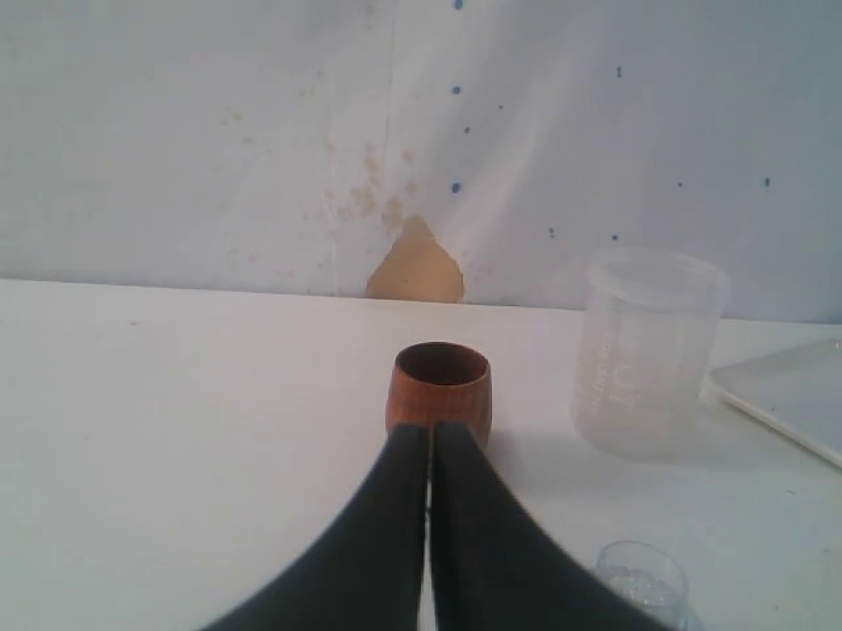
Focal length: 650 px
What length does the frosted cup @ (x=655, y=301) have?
About 16.6 centimetres
